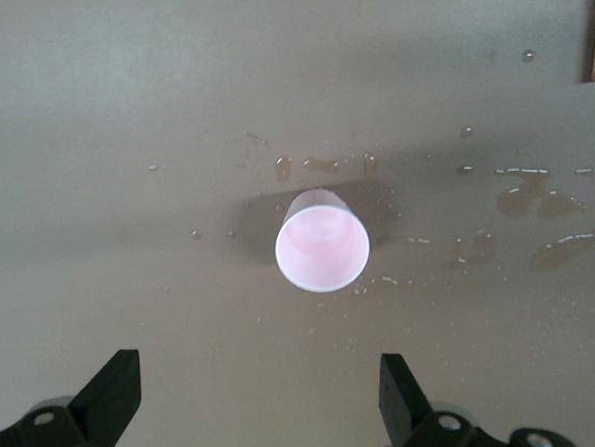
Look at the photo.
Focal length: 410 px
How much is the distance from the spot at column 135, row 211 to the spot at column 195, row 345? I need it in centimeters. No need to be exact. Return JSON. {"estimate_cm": 17}
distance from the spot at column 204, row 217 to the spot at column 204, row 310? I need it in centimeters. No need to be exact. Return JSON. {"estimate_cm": 11}
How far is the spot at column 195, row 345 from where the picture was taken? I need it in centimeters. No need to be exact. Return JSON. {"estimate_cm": 47}
